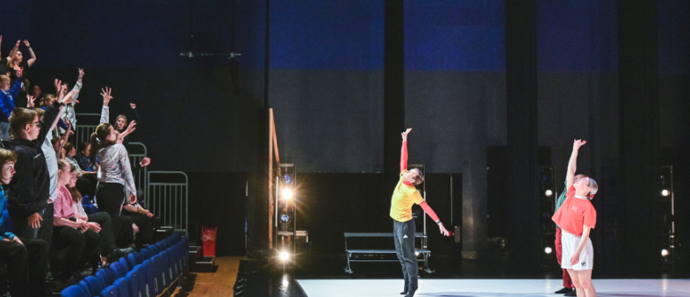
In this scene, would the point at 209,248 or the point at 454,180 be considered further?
the point at 454,180

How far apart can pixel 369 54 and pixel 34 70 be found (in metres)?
6.03

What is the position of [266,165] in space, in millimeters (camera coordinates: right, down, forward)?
(-1035, 224, 7903)

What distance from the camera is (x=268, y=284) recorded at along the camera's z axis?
6.59 m

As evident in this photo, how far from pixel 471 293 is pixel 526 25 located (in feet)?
19.7

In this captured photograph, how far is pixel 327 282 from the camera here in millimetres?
7530

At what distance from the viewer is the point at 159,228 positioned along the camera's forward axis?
861 cm

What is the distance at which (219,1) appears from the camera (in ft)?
35.9

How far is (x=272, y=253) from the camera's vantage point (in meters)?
7.97

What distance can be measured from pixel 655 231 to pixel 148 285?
9001 millimetres

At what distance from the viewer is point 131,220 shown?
6486mm

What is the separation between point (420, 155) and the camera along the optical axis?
11.5 meters

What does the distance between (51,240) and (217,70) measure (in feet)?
20.3

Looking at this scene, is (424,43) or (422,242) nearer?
(422,242)

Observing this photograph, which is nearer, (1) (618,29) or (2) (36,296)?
(2) (36,296)

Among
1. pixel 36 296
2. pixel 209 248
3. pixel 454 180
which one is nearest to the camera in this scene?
pixel 36 296

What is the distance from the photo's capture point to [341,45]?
11.5m

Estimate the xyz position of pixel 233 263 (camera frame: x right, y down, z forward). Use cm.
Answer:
(-183, 187, 974)

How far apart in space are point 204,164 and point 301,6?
3489 mm

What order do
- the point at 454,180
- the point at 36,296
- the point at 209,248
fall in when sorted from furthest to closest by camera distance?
the point at 454,180, the point at 209,248, the point at 36,296

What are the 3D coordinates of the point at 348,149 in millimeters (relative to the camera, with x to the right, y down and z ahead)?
(30, 29, 11356)

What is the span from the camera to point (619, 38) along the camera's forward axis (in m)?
12.0

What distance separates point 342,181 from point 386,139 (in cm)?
132
